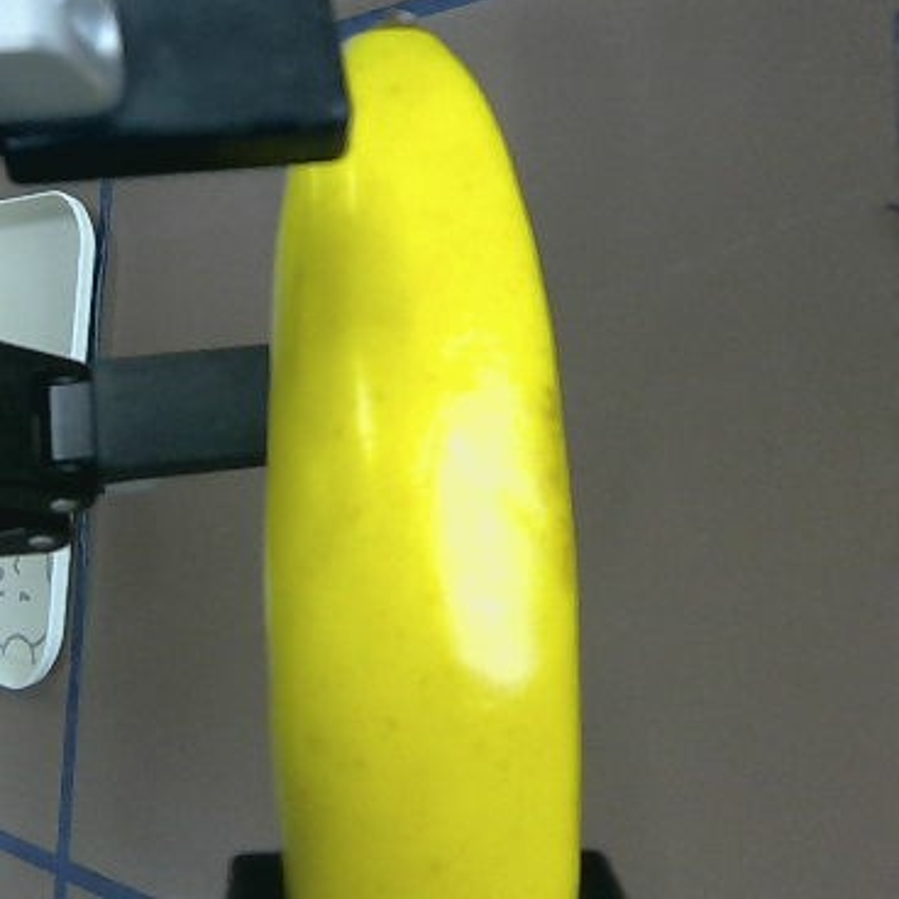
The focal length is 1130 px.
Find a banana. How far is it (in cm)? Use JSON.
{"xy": [418, 570], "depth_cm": 12.3}
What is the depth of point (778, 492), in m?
0.35
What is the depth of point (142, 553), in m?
0.56
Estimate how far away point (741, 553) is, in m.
0.36
